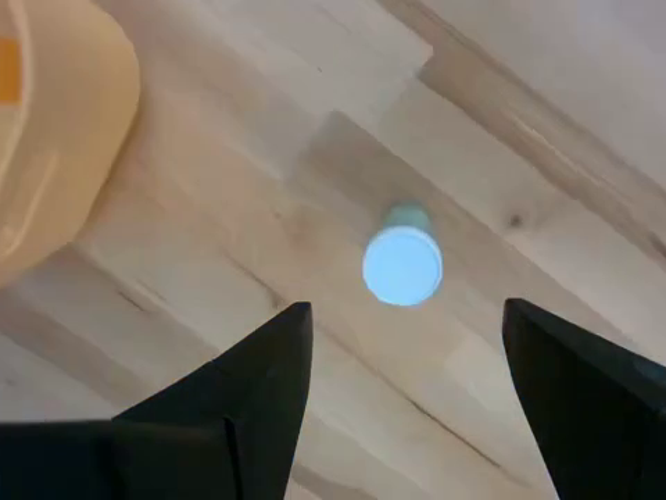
> Compute the depth of the spot at x=551, y=267 in camera coordinates.
about 7.8 in
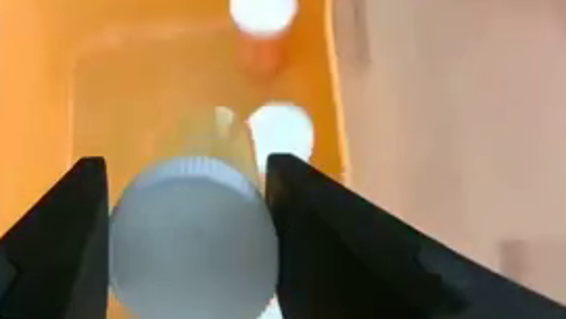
> Compute the depth of the spot at x=374, y=194 in camera coordinates.
about 12.8 in
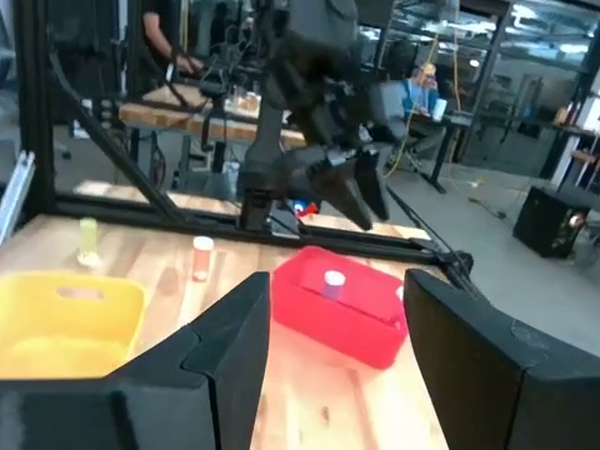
> Compute the depth of the spot at x=506, y=151 in camera coordinates.
about 200.7 in
